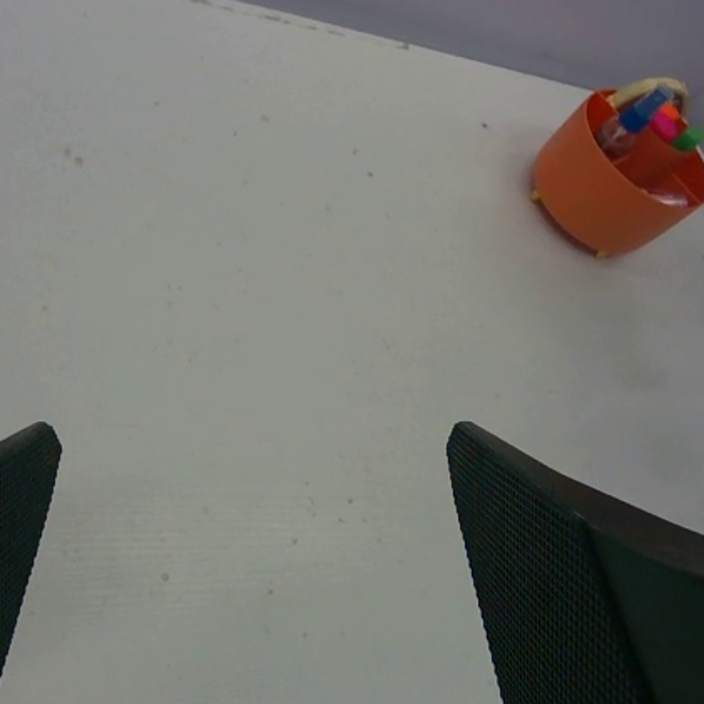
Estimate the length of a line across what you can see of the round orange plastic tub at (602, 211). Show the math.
Physical size ≈ 14.0 cm
Edge pixels: (564, 124), (668, 228)
Size in the image = √((668 - 564)² + (228 - 124)²) = 147 px
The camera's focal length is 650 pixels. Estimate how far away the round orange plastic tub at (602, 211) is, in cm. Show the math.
Depth = focal length · physical size / size in the image = 650 · 14.0 / 147 = 61.9 cm
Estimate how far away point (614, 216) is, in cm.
60.6
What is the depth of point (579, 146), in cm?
60.2
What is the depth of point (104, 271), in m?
0.456
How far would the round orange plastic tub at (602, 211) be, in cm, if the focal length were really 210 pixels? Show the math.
Depth = focal length · physical size / size in the image = 210 · 14.0 / 147 = 20.0 cm
